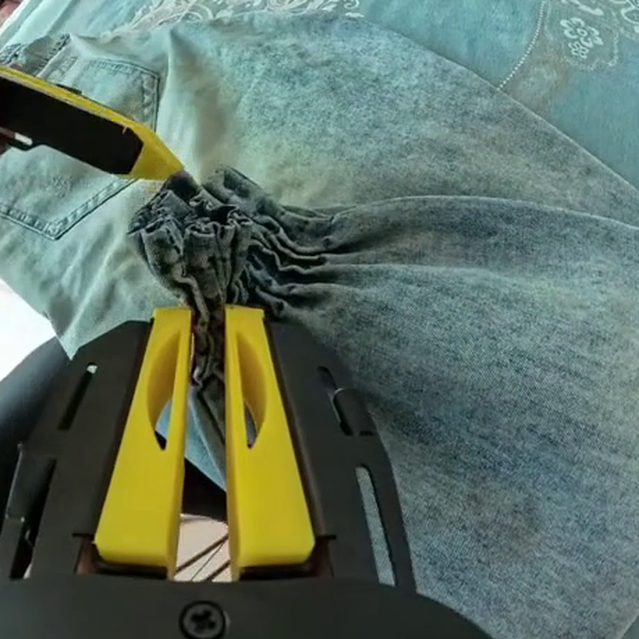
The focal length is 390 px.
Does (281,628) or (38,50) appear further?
(38,50)

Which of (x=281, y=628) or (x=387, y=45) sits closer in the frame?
(x=281, y=628)

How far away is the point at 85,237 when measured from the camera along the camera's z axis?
0.876ft

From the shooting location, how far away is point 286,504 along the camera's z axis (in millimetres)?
68

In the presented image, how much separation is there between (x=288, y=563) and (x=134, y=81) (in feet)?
1.224

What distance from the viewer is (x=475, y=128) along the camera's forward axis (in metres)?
0.235

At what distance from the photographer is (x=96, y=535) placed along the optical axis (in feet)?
0.172

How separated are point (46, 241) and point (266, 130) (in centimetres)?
20.8

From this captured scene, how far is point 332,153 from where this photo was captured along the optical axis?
25.2 cm

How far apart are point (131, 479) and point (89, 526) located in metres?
0.012

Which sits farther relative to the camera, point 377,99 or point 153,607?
point 377,99

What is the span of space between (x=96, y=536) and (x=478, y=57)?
0.367 m

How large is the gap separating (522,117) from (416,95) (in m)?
0.072

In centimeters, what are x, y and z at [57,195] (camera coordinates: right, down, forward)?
(-22.9, -11.5, 28.5)

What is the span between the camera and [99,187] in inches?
11.15

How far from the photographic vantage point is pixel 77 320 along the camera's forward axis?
0.246 meters

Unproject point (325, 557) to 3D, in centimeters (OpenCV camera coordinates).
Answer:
(0.3, 4.1, 6.2)

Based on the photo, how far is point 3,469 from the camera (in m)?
0.209

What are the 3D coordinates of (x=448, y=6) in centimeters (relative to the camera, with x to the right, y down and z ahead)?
(13.7, -27.3, 28.5)

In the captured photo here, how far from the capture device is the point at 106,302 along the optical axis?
0.246 meters

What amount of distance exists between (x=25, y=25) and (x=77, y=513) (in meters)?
0.855

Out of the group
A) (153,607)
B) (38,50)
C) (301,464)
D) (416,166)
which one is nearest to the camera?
(153,607)

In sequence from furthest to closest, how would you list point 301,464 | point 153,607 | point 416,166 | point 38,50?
point 38,50, point 416,166, point 301,464, point 153,607
